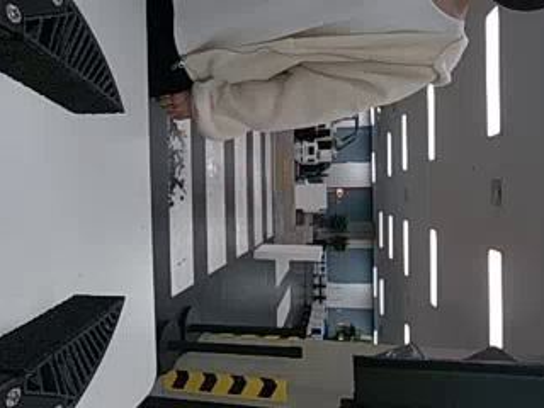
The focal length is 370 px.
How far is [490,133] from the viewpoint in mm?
3856

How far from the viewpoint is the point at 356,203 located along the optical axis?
1292.1 centimetres

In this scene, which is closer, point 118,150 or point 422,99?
point 118,150

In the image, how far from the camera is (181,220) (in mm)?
2670

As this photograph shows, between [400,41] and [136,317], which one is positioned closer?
[136,317]

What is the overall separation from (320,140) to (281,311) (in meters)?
4.581

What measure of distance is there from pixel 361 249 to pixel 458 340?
796.2 centimetres

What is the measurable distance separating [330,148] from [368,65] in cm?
925.4

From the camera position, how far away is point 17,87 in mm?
416

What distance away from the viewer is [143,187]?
691 millimetres

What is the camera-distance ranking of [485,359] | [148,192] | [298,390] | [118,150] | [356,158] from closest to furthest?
[118,150] < [148,192] < [485,359] < [298,390] < [356,158]

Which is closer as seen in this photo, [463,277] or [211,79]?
[211,79]

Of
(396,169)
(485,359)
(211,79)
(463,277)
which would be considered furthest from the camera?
(396,169)

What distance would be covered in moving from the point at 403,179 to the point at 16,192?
8.854m

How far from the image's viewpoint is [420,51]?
75.5 cm

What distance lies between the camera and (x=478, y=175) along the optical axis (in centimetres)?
425.0

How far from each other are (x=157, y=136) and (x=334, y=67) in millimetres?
1761

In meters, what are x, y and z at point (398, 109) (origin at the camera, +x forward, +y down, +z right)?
(8.954, -2.261, 3.016)

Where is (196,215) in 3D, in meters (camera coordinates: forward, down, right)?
(2.976, 0.089, -0.616)

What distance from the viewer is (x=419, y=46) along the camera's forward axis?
2.464ft

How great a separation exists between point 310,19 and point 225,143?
3.120 meters

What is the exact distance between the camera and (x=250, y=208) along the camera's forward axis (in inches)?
191.41

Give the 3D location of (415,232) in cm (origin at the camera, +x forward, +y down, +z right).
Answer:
(751.3, 56.0, 285.9)
